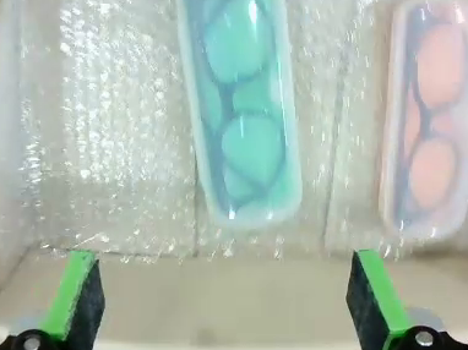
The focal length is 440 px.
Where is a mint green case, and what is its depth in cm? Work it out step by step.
Pixel: (240, 107)
Opposite edges: (190, 100), (291, 90)
Span in the image = sqrt((291 - 190)^2 + (100 - 90)^2) = 101 px
Actual span: about 6.3 cm
Depth = focal length * actual span / span in the image = 440 * 6.3 / 101 = 27.4 cm
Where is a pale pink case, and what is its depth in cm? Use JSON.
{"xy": [434, 132], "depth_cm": 26.7}
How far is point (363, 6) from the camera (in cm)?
25.9
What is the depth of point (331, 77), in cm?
27.3
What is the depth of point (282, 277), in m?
0.295
